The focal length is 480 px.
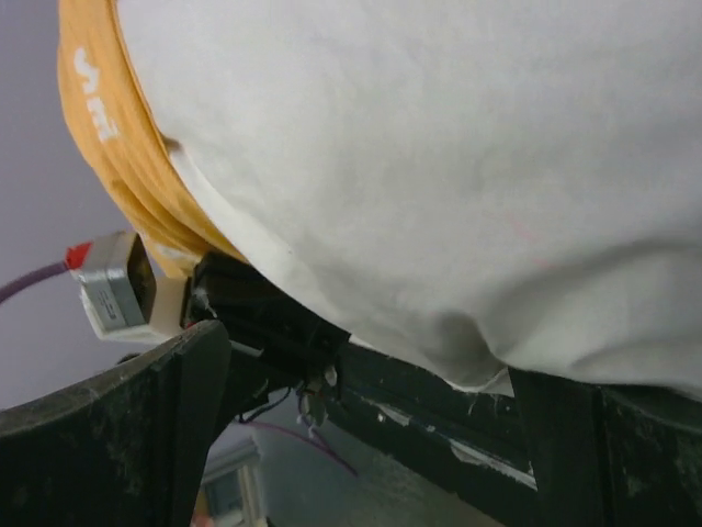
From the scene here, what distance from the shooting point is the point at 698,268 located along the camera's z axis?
0.218 feet

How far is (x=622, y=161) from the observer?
0.066 metres

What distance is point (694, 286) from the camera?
68 millimetres

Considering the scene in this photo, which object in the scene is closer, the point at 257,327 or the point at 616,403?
the point at 616,403

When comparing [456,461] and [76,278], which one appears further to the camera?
[456,461]

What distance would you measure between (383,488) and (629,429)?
0.561 m

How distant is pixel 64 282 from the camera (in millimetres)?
780

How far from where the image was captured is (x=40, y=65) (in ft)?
2.446

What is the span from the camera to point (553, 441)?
0.102 metres

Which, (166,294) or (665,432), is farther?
(166,294)

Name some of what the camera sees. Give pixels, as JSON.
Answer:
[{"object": "bunched pillowcase", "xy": [113, 121]}, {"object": "pillow", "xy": [529, 164]}]

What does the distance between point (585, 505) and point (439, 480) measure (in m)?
0.432

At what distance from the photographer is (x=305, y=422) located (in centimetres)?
71.9

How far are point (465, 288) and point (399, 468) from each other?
0.502 m

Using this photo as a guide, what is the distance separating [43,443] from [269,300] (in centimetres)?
22.9

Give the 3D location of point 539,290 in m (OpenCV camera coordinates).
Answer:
(0.033, 0.005, 0.082)

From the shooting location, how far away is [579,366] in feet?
0.270

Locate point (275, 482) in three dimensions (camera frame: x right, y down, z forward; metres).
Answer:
(-0.137, 0.403, 0.881)
